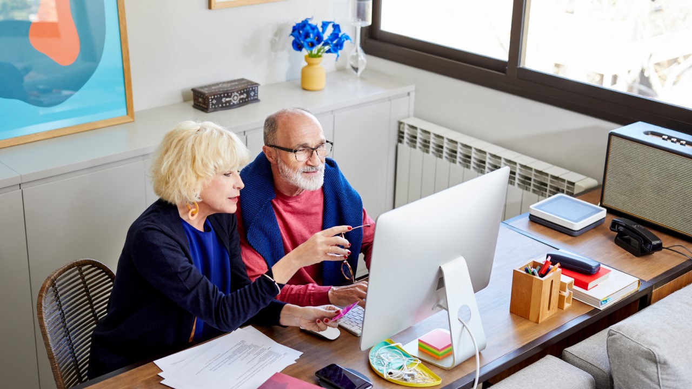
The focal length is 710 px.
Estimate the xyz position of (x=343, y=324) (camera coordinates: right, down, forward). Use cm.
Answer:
(-1, 38, 204)

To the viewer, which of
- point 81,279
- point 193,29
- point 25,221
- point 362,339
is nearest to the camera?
point 362,339

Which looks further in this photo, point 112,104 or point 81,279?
point 112,104

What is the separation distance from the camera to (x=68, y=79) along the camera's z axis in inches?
117

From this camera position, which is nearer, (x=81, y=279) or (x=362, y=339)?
(x=362, y=339)

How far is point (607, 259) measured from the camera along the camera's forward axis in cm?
246

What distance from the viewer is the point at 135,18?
3199mm

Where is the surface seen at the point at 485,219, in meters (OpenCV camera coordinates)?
(0.38, 0.07, 1.92)

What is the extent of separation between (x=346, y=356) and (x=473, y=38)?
7.33 ft

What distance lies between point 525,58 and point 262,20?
136 cm

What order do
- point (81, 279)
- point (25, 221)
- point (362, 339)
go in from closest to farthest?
point (362, 339) < point (81, 279) < point (25, 221)

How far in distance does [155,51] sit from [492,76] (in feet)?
5.35

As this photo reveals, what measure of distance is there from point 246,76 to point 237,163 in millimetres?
1738

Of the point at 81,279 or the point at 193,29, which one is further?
the point at 193,29

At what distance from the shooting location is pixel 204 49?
351cm

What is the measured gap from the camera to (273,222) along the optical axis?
7.68 ft

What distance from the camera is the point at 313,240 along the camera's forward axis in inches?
81.0

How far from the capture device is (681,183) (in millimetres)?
2529

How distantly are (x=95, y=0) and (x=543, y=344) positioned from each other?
2.24 meters

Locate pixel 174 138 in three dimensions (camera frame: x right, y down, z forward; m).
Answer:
(-0.49, -0.16, 2.04)

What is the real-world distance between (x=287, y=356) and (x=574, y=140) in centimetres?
192

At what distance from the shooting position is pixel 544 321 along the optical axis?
211cm

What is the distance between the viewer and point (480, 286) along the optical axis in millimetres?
2055
